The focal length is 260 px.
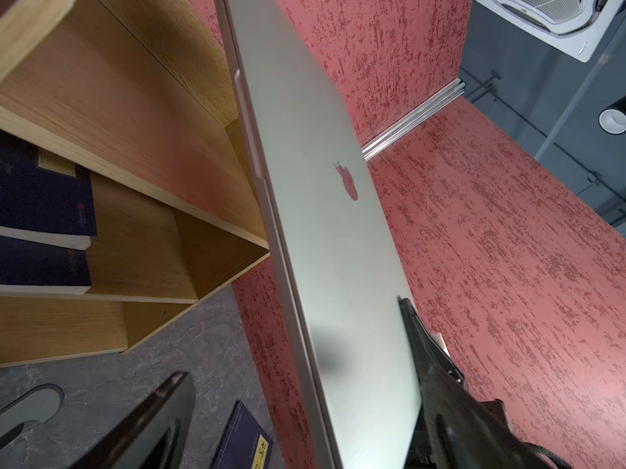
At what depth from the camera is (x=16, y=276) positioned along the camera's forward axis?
21.0 centimetres

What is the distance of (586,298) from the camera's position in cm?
60.8

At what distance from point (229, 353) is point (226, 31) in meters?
0.69

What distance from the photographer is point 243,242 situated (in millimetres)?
413

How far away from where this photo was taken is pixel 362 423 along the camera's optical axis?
11.2cm

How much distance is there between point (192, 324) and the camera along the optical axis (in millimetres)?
618

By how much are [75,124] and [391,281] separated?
9.45 inches

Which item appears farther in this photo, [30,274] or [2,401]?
[2,401]

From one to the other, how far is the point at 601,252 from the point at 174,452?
89.4 centimetres

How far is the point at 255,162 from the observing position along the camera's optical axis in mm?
117

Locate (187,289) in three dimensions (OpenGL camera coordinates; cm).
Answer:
(-19.5, -7.9, -40.5)

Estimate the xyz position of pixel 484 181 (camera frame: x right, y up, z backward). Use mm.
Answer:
(484, 142, -755)

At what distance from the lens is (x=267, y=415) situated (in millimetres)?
689

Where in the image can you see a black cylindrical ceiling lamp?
(625, 113)

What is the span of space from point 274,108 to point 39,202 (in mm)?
262

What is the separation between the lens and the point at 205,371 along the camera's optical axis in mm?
582

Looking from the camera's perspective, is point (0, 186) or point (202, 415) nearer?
point (0, 186)

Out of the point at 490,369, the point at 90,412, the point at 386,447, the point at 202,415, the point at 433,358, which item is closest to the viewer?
the point at 386,447
